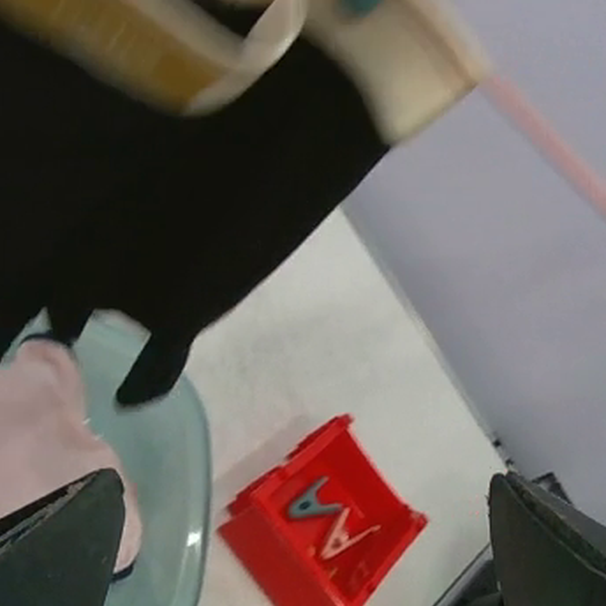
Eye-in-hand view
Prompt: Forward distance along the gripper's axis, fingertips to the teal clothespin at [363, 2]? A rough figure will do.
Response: About 14 cm.

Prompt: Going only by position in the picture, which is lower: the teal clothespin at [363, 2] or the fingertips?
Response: The fingertips are lower in the picture.

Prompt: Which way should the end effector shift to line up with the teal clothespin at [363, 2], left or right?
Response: Should be right.

